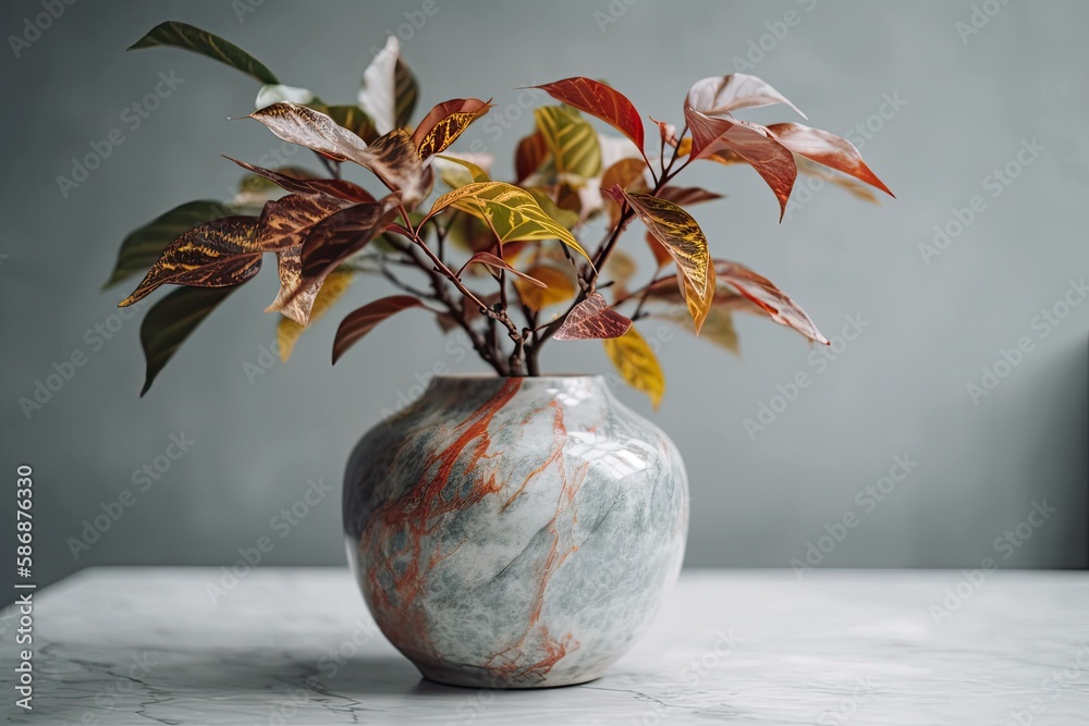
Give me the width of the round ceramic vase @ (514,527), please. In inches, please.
8.0
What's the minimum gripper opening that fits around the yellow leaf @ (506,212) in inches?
1.3
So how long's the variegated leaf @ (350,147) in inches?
3.8
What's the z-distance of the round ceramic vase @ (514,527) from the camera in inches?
33.3
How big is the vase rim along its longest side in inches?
4.2
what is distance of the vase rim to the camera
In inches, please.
35.9
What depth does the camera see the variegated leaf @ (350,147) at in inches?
30.5
